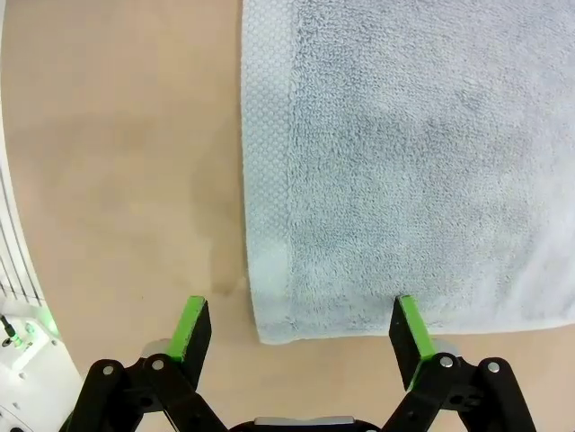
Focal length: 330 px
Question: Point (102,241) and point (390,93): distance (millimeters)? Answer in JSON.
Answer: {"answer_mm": 151}

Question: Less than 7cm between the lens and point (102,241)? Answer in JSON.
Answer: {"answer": false}

